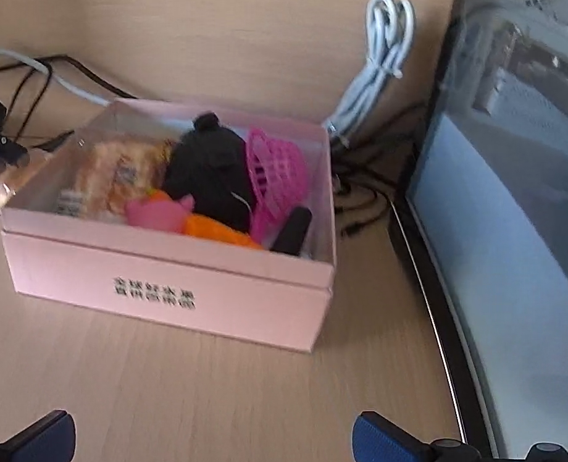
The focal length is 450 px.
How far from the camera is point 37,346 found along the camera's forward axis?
0.23 meters

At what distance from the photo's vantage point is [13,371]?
8.29 inches

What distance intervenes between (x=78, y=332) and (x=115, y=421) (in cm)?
6.6

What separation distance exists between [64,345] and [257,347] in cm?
11.5

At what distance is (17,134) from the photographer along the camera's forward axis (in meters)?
0.41

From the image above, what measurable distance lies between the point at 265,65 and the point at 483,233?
24.9cm

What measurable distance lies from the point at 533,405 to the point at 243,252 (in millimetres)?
162

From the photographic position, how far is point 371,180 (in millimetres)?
439

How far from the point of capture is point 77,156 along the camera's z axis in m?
0.30

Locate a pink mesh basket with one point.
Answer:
(276, 168)

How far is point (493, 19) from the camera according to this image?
28.3cm

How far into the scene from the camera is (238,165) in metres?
0.32

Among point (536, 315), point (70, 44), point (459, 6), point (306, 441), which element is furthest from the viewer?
point (70, 44)

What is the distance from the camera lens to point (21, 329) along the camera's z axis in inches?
9.24

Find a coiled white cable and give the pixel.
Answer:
(384, 45)

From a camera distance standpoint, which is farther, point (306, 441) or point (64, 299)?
point (64, 299)

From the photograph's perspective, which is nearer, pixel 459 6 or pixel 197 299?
pixel 197 299

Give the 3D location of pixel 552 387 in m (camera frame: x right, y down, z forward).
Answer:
(0.122, 0.062, 0.169)

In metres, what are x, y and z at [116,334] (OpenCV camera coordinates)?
(-0.098, 0.060, 0.250)

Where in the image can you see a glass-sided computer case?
(544,199)
